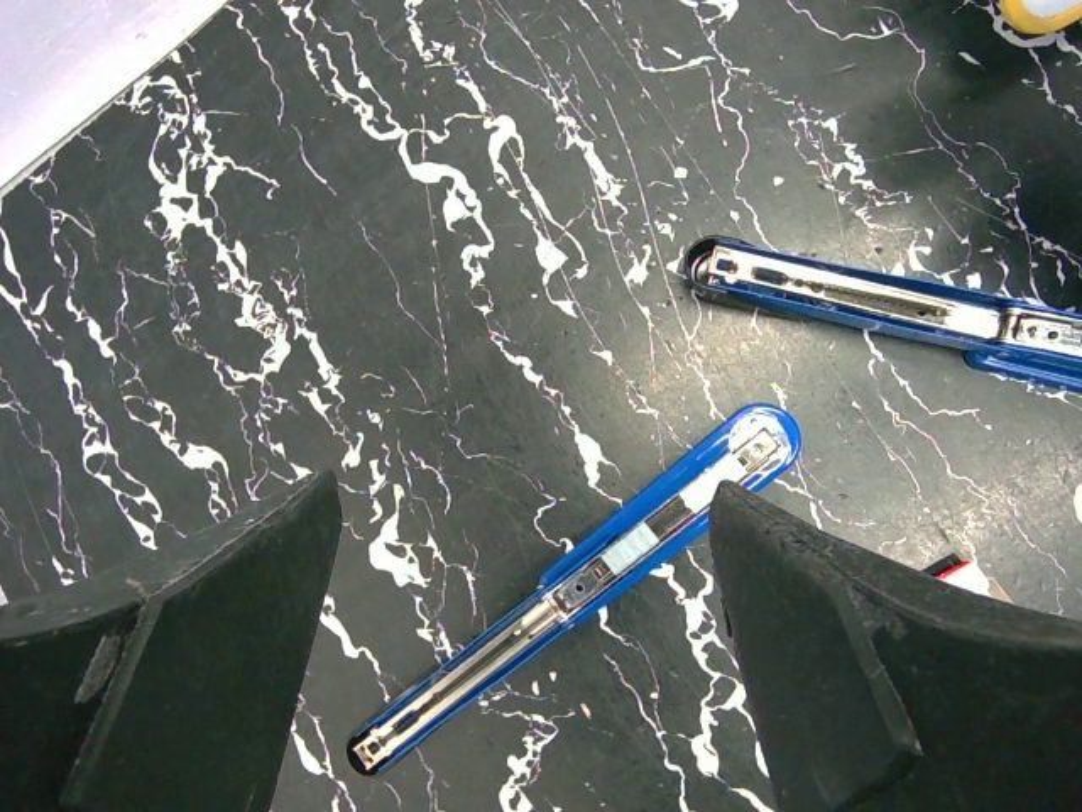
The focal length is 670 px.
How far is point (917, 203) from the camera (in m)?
0.319
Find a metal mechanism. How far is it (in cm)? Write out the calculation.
Position in the image: (756, 444)
Opposite edges: (350, 761), (790, 418)
Size in pixels = √((790 − 350)² + (761 − 418)²) = 558 px
True size ≈ 28.6 cm
Depth = focal length × true size ÷ size in pixels = 670 × 28.6 ÷ 558 = 34.3 cm
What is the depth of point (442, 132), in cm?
37.5
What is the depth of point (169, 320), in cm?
41.3
